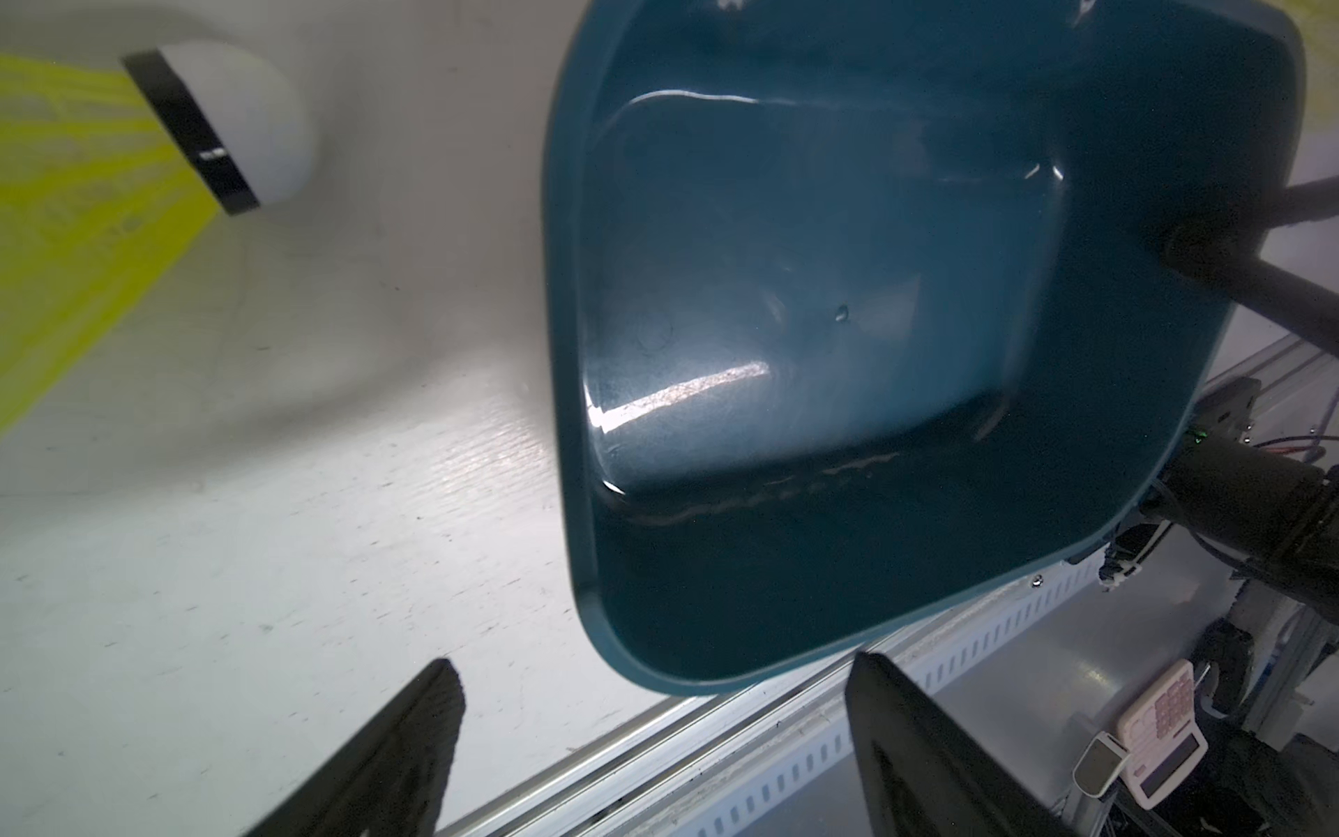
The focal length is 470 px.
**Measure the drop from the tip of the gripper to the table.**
The drop is 7.9 cm.

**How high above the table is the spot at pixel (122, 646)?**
Its height is 0.0 cm.

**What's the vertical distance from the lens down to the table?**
The camera is at 14.2 cm.

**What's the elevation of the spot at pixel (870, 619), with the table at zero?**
It's 5.9 cm up.

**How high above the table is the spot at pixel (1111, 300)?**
It's 3.2 cm up.

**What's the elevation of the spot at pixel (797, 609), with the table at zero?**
It's 4.7 cm up.

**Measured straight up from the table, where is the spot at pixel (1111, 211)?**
Its height is 2.5 cm.

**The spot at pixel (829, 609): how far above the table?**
Its height is 5.1 cm.

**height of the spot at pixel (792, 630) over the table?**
Its height is 5.2 cm.

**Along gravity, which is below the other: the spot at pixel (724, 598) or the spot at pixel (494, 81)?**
It's the spot at pixel (494, 81).

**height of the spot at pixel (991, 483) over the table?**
It's 3.0 cm up.

